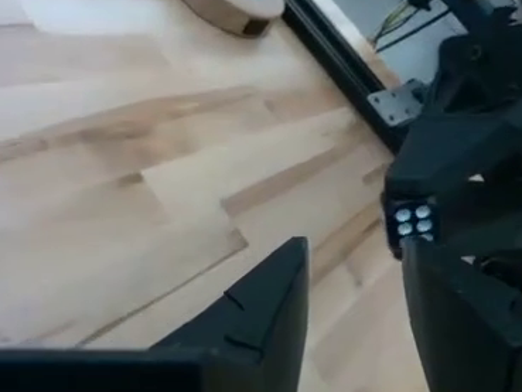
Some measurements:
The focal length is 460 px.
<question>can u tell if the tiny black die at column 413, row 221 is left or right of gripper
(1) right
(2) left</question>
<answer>1</answer>
